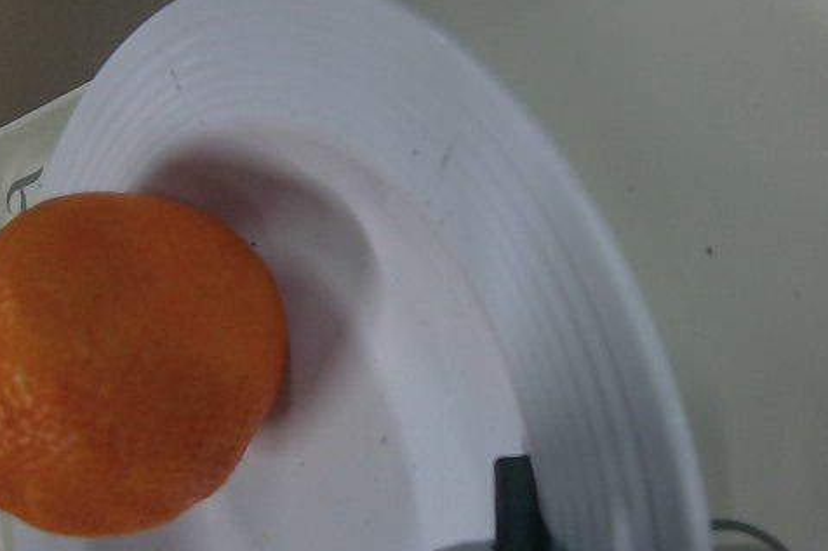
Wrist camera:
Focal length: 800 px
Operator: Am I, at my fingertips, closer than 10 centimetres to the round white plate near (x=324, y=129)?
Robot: Yes.
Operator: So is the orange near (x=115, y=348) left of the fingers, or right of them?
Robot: Left.
